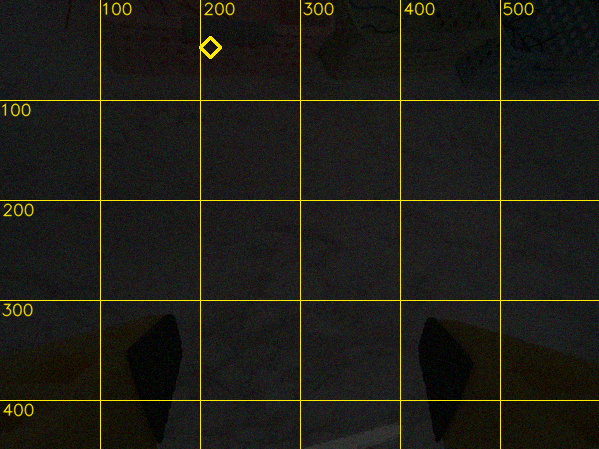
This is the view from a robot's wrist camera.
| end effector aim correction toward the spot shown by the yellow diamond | Left by 85 mm; up by 52 mm |
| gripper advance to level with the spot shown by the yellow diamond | 293 mm |
